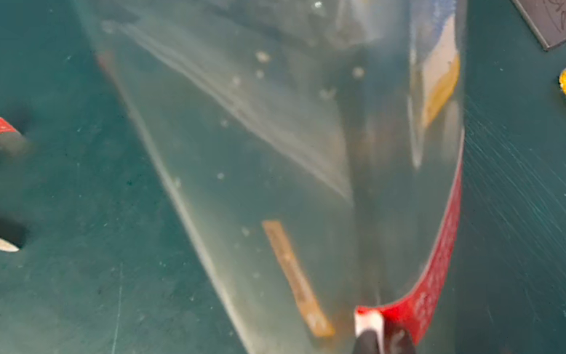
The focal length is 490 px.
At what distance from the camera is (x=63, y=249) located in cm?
23.7

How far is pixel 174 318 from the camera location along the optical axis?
0.23m

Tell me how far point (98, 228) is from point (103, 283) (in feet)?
0.07

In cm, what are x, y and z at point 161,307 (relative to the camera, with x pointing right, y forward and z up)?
(-4.8, 23.2, -4.9)

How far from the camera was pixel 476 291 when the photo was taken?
234 mm

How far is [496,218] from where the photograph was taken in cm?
24.3

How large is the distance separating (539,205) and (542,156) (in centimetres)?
2.6

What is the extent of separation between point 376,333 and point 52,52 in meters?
0.23

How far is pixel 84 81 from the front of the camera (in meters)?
0.26

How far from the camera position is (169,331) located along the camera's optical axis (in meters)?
0.23

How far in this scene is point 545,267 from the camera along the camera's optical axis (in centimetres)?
23.7

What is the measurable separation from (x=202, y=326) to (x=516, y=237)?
6.02 inches

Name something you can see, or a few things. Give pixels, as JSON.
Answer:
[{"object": "red label", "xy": [438, 260]}]

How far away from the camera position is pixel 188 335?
0.752ft

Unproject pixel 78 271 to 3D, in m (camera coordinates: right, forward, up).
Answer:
(-0.082, 0.235, -0.034)
